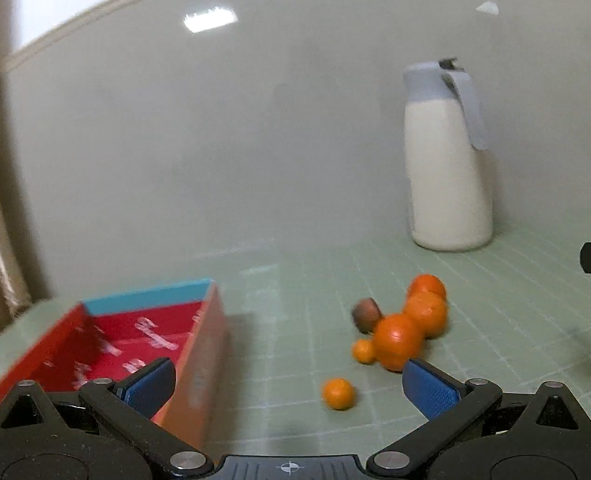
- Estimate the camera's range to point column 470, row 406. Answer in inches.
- Looks like 2.9 in.
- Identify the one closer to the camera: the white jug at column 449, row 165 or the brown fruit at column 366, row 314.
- That's the brown fruit.
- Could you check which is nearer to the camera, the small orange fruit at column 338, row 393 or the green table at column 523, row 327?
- The small orange fruit is in front.
